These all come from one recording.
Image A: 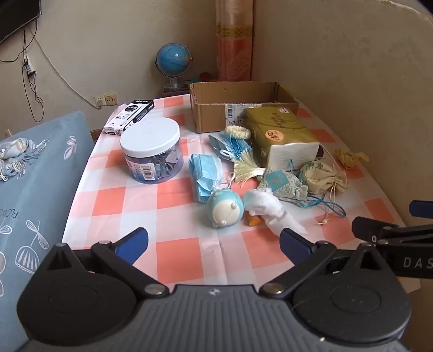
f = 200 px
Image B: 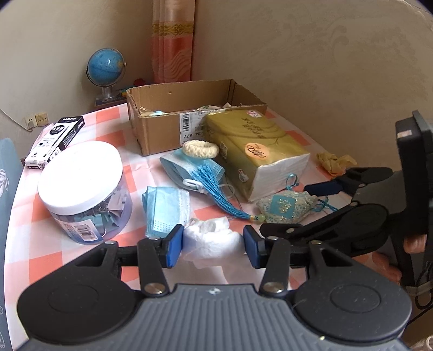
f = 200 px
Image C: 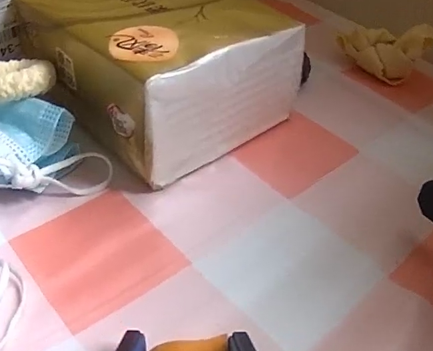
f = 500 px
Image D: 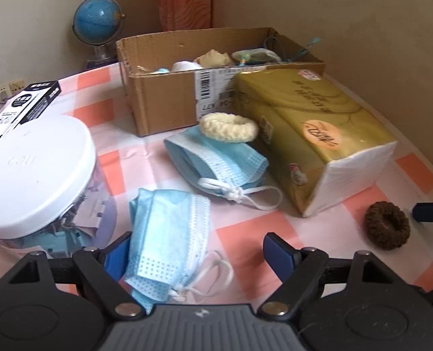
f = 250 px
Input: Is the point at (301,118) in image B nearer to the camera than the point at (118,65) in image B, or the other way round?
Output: The point at (301,118) in image B
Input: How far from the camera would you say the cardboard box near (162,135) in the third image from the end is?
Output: 28.1 cm
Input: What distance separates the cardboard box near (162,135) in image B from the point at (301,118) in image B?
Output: 30.8 cm
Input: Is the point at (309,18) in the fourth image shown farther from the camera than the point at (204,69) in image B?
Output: No
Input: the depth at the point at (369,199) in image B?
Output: 14.0 cm
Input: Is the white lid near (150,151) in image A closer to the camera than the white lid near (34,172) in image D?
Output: No
